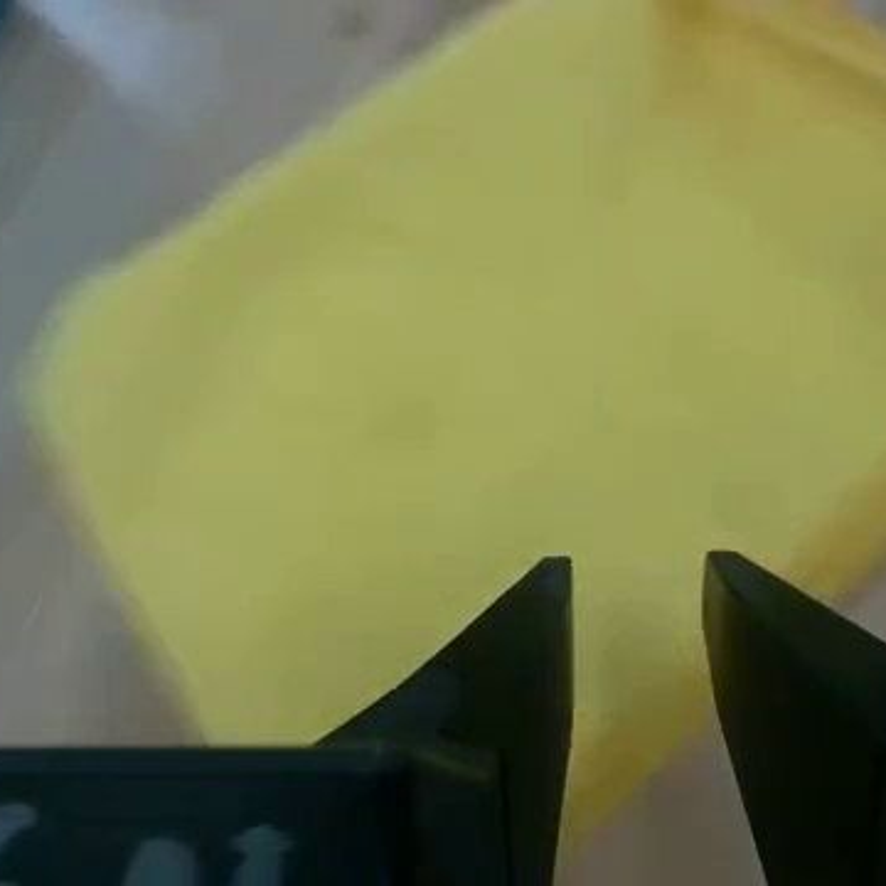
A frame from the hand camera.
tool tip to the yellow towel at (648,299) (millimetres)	71
